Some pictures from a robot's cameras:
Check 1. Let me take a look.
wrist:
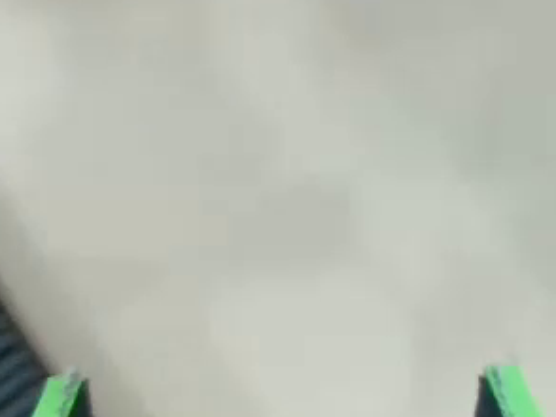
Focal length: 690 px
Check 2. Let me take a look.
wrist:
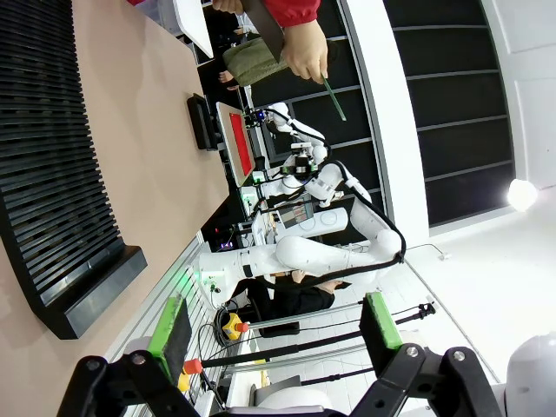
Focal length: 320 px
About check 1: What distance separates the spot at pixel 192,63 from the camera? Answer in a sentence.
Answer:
The distance from the camera to the spot at pixel 192,63 is 28.7 cm.
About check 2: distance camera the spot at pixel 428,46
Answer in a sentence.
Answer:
The camera sees the spot at pixel 428,46 at a depth of 428.5 cm.
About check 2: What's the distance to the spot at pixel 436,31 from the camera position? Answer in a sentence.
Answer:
The camera depth at the spot at pixel 436,31 is 418.0 cm.
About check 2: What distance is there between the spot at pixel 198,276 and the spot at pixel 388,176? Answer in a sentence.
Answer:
The distance separating the spot at pixel 198,276 and the spot at pixel 388,176 is roughly 438.8 cm.
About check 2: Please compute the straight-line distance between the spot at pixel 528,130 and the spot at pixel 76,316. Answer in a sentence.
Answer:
Measured in 3D, the distance from the spot at pixel 528,130 to the spot at pixel 76,316 is 629.6 cm.
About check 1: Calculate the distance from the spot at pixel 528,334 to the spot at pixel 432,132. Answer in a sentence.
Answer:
The spot at pixel 528,334 and the spot at pixel 432,132 are 10.0 cm apart.
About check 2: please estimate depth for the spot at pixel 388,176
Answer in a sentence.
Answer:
The spot at pixel 388,176 sits 481.7 cm from the camera.
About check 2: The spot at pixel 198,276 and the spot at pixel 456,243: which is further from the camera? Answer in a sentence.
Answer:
Of the spot at pixel 198,276 and the spot at pixel 456,243, the camera is farther from the spot at pixel 456,243.
